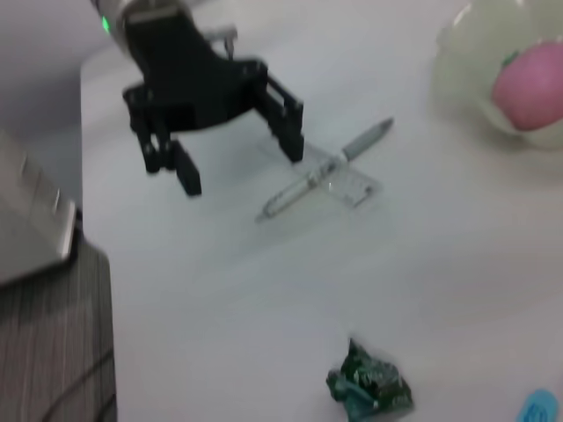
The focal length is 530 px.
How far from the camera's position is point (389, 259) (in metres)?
0.367

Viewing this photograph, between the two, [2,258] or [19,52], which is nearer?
[19,52]

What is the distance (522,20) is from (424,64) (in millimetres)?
91

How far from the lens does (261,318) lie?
1.204 ft

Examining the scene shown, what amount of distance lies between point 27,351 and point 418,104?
4.083 feet

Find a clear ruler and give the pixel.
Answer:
[353, 186]

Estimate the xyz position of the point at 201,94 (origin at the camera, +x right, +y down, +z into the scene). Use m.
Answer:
(-0.052, -0.072, 0.325)

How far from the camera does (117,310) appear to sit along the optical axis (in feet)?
1.368

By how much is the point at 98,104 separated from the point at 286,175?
0.331 m

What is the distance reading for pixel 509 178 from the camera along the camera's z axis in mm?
382

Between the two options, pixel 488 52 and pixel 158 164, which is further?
pixel 488 52

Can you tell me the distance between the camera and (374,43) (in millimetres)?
563

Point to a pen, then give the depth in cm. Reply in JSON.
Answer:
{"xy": [325, 171], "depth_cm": 43.2}

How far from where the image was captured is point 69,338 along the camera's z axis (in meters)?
1.329

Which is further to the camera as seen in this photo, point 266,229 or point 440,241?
point 266,229

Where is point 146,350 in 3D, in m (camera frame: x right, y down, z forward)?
(-0.100, 0.098, 0.380)

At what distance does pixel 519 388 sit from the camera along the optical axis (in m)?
0.285

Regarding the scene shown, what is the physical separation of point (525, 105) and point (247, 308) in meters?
0.240

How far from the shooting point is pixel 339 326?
0.344 meters
